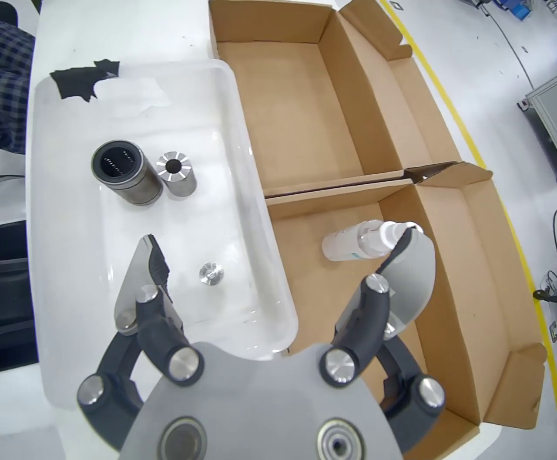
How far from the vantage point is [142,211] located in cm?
26.4

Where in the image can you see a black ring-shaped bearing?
(122,172)

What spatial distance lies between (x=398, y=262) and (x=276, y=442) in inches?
2.93

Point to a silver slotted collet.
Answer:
(176, 172)

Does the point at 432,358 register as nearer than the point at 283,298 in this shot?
No

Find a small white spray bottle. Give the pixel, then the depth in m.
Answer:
(361, 240), 0.208 m

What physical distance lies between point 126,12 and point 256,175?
426 millimetres

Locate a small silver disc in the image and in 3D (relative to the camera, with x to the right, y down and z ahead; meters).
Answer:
[212, 273], at (-0.064, 0.056, 0.221)

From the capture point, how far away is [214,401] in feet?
0.163

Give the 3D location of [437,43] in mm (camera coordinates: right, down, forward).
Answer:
(1406, -1498, 1578)

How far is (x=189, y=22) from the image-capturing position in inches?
13.70

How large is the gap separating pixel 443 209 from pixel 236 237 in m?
0.304

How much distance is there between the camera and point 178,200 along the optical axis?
0.905ft

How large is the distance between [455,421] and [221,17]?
0.663 m

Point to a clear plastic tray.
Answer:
(57, 244)

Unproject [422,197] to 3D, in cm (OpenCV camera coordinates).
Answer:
(20.1, -3.0, 26.8)

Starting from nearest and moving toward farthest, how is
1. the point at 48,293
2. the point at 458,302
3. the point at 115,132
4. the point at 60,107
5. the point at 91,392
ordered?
the point at 91,392
the point at 48,293
the point at 60,107
the point at 458,302
the point at 115,132

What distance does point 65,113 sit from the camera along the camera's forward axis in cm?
21.2

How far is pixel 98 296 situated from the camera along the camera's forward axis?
0.738 feet

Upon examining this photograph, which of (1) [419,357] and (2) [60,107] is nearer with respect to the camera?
(2) [60,107]

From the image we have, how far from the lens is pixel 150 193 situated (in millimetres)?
253

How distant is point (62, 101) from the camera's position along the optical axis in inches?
7.98
